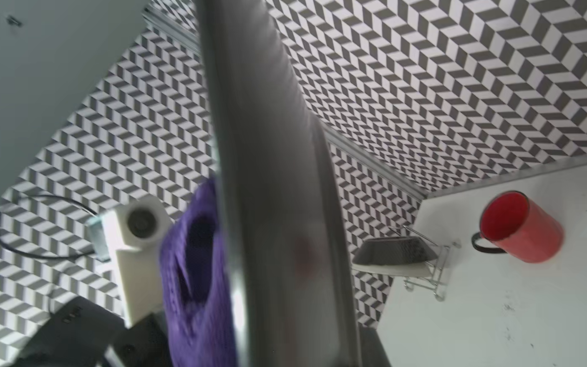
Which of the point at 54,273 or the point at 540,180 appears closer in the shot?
the point at 540,180

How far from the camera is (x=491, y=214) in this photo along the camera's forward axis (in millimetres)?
468

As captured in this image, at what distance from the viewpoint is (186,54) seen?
761 millimetres

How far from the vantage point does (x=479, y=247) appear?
0.532 metres

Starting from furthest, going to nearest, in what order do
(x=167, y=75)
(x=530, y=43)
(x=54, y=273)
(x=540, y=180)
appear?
(x=167, y=75)
(x=54, y=273)
(x=540, y=180)
(x=530, y=43)

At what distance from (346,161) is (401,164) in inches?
6.13

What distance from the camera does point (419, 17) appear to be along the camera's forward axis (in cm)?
40.2

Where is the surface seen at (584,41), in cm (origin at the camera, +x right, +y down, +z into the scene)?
(35.2, -16.1, 31.3)

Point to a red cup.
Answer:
(518, 227)

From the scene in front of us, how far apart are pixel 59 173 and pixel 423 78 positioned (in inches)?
31.74

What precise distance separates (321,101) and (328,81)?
0.083 meters

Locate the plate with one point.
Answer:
[272, 176]

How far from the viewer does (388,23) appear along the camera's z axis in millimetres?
437

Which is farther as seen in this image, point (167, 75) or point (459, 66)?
point (167, 75)

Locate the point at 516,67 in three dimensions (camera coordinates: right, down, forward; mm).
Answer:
(326, -159, 386)

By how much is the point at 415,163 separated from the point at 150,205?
66.6cm

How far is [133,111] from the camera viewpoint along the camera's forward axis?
720 millimetres

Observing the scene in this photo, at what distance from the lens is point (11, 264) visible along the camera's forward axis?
631 mm

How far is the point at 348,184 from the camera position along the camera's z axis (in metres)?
0.812
